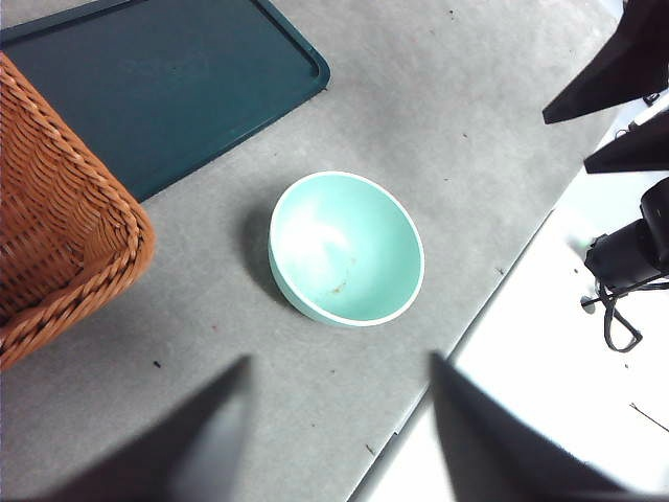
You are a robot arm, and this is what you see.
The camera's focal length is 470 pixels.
The planar move that aligns the end effector with the plate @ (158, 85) is 15.1 cm left and 6.2 cm up.
The fingertips would draw level with the bowl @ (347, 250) after a forward move of 27.4 cm.
The separation between the fingertips and the basket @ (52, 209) measures 26.0 cm.
